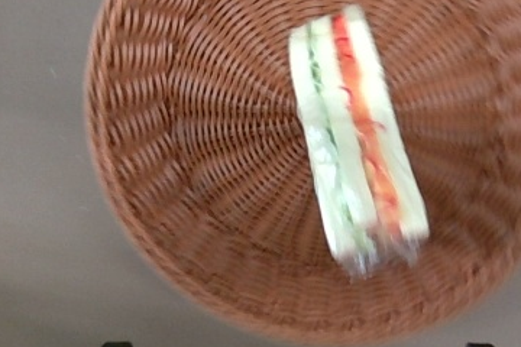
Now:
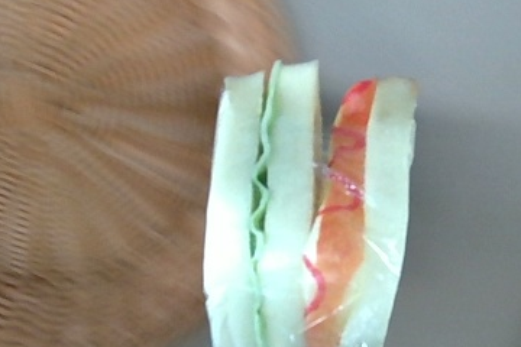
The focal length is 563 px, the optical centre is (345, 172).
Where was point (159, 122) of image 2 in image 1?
[446, 131]
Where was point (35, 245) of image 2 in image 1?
hidden
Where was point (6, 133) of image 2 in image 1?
hidden
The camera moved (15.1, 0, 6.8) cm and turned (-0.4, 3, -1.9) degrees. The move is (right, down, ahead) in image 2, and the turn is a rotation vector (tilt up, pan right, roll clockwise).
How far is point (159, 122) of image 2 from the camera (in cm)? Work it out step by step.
Match in image 1: (446, 131)
Lens distortion: small
Corrected for the turn = (446, 131) rotated by (0.4, -3, 1.9) degrees = (417, 130)
Shift in x = 417 - 159 = 258 px
Pixels from centre = 417 - 345 = 72 px
Depth = (focal length * move right - pixels from centre * move ahead) / shift = (563 * 15.1 - 72 * 6.8) / 258 = (8501.3 - 489.6) / 258 = 8011.7 / 258 = 31.1 cm
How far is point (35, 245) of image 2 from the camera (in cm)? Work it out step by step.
Match in image 1: hidden, so can't triangulate
Depth by eye ≈ 33.1 cm
